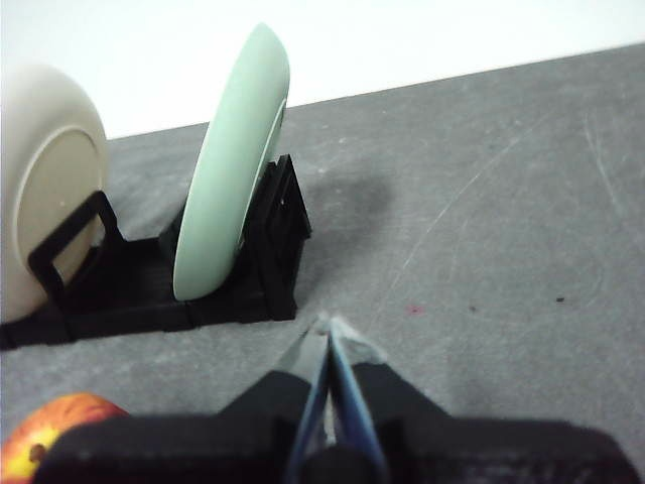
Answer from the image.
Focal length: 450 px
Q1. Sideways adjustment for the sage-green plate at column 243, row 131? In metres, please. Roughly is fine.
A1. 0.05 m left

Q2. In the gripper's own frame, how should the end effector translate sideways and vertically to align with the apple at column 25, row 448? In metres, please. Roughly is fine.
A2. 0.14 m left, 0.09 m down

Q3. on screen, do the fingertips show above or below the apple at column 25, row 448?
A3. above

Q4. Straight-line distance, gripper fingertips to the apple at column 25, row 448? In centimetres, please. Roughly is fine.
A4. 17 cm

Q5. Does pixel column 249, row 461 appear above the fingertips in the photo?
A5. no

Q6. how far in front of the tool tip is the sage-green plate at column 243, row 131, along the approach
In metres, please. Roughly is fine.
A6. 0.13 m

